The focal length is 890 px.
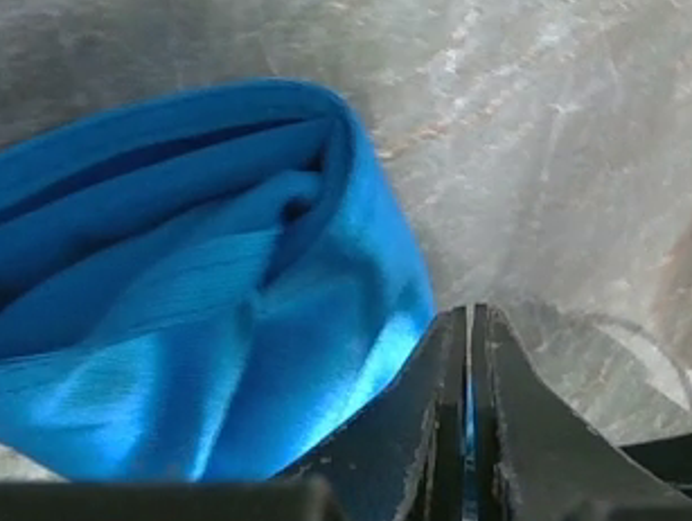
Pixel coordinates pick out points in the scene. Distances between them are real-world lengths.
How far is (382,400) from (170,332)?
0.040 m

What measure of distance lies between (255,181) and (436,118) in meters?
0.066

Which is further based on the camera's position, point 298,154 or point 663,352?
point 663,352

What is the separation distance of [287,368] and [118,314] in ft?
0.100

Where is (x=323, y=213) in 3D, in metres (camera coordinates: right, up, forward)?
(-0.003, 0.007, 0.140)

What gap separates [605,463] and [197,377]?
0.071 m

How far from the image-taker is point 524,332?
0.280 meters

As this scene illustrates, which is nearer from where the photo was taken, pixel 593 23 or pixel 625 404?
pixel 593 23

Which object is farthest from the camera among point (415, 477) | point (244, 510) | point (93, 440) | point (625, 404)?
point (625, 404)

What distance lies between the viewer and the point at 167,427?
137 millimetres

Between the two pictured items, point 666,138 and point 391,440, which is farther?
point 666,138

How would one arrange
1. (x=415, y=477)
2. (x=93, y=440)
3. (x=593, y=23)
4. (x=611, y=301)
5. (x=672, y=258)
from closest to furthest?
(x=415, y=477)
(x=93, y=440)
(x=593, y=23)
(x=611, y=301)
(x=672, y=258)

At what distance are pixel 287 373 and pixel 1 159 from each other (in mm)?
53

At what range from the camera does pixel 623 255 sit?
0.303 meters

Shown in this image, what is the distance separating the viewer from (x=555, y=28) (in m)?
0.207

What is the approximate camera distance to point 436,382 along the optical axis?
0.109 metres

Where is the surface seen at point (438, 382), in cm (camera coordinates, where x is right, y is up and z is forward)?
(1.2, -1.5, 10.9)

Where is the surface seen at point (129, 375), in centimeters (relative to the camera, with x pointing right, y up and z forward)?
(-3.0, -1.6, 13.0)

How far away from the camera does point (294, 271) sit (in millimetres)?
140

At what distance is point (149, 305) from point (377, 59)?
0.236 feet

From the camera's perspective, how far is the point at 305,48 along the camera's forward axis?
159 millimetres

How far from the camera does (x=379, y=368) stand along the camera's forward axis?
0.511 feet

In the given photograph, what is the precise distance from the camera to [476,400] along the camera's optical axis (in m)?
0.104
